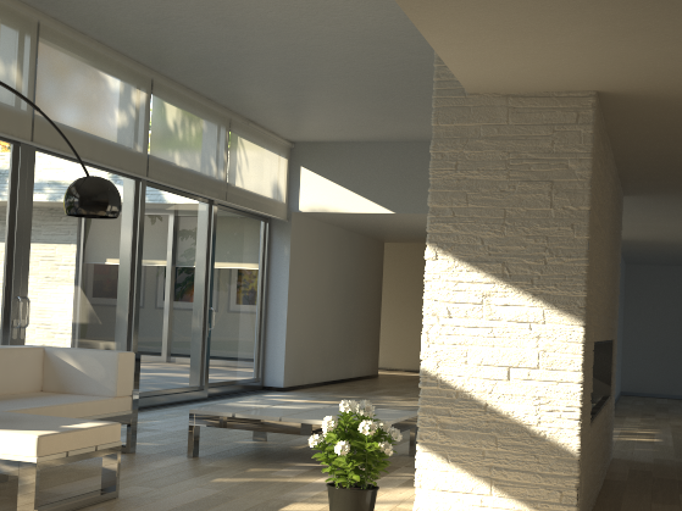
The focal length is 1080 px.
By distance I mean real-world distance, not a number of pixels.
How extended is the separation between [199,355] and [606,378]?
15.7 ft

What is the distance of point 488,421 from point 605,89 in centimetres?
150

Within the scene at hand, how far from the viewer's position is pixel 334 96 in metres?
10.5

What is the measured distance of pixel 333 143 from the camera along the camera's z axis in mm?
13133

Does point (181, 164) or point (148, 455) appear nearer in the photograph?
point (148, 455)

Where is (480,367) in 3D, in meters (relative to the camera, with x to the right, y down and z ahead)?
(0.60, 0.49, 4.76)

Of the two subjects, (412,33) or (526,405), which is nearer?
(526,405)

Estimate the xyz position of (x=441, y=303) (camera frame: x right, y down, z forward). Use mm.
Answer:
(440, 212, 4830)

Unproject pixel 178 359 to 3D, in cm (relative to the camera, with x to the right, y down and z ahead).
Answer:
(-161, 103, 1066)

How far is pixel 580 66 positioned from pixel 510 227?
0.79 metres

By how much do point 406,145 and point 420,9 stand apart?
933 centimetres

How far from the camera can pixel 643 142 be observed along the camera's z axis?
5.92 meters

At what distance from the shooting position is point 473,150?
4827 mm

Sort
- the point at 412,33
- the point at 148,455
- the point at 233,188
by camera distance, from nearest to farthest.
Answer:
1. the point at 148,455
2. the point at 412,33
3. the point at 233,188

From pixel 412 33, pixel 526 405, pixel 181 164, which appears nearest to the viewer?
pixel 526 405

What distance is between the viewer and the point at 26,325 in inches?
303

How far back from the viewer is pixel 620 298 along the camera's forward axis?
14.9 m

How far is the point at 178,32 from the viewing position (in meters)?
8.24

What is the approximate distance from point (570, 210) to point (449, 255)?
547 mm

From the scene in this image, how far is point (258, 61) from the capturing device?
9.11 metres

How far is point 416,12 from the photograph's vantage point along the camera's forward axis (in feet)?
11.9

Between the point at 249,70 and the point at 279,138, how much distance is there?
3.37 meters

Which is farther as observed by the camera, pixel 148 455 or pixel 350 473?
pixel 148 455
